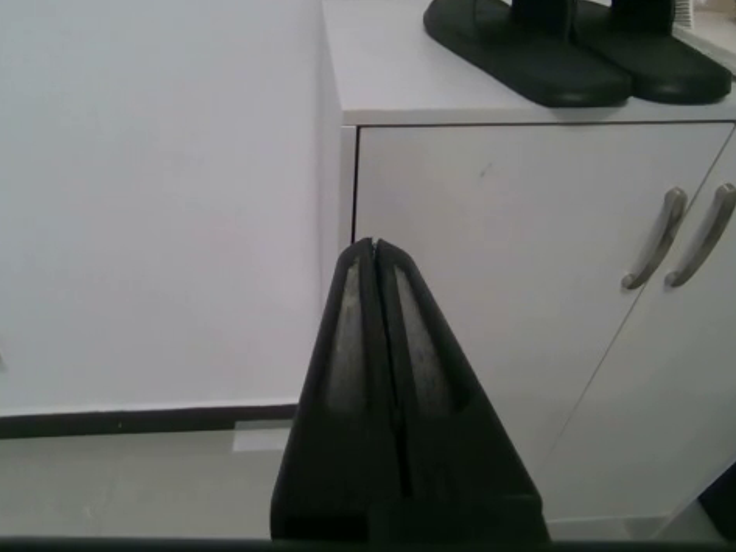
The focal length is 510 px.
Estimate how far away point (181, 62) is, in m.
0.506
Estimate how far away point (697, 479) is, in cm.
60.7
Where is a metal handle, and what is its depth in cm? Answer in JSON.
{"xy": [727, 195], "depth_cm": 32.5}
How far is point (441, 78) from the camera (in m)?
0.306
